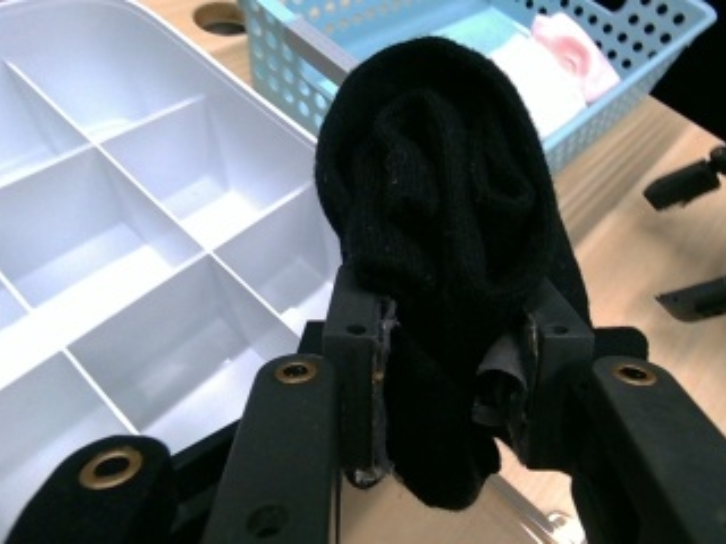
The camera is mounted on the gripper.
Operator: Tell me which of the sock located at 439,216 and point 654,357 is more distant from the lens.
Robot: Point 654,357
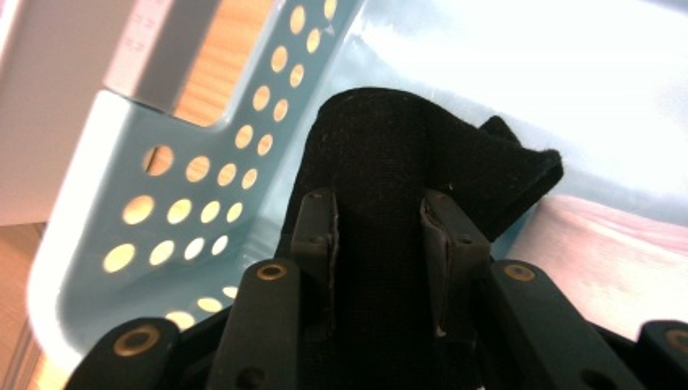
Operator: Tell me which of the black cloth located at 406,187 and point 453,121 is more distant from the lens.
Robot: Point 453,121
